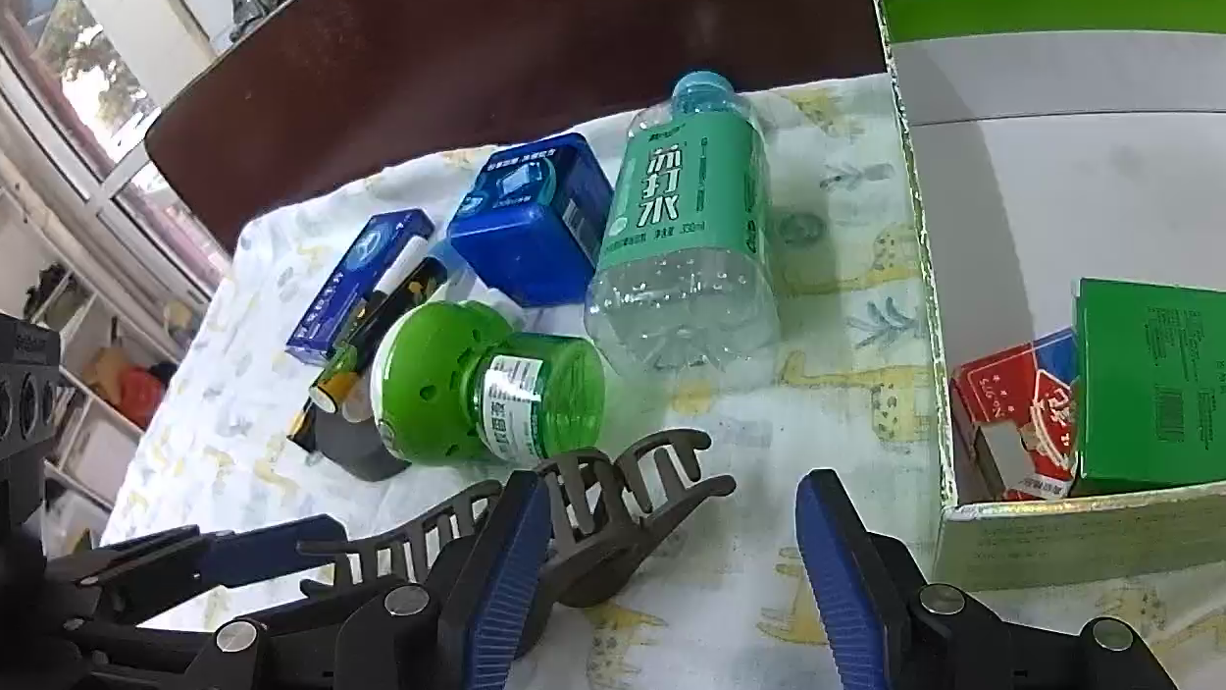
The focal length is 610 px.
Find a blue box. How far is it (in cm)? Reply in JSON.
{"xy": [529, 226], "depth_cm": 22.3}
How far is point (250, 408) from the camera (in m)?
0.317
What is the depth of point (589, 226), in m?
0.249
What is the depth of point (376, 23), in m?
0.276
